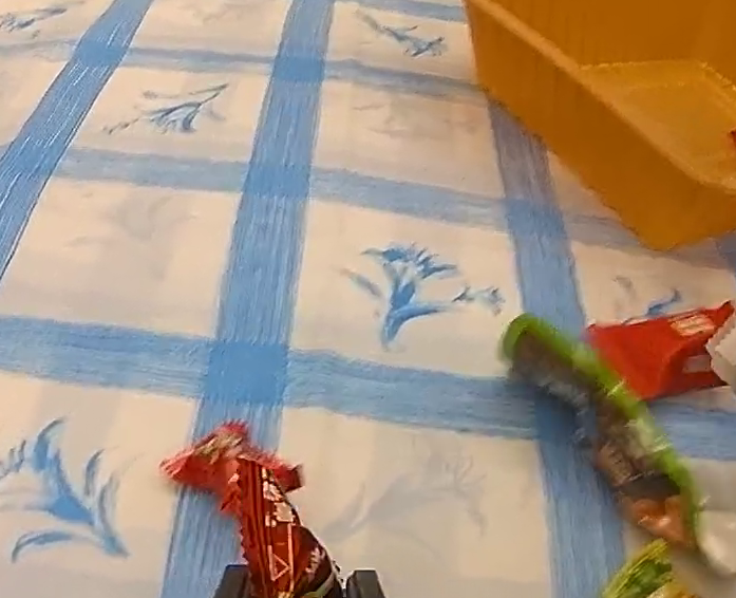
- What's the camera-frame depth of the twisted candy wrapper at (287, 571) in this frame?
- around 13.3 centimetres
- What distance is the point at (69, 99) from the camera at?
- around 39.2 centimetres
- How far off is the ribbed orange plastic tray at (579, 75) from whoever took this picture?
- around 34.5 centimetres
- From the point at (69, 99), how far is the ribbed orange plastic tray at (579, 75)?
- around 25.9 centimetres
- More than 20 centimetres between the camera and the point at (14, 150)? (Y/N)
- Y
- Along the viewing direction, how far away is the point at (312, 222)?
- around 34.3 centimetres
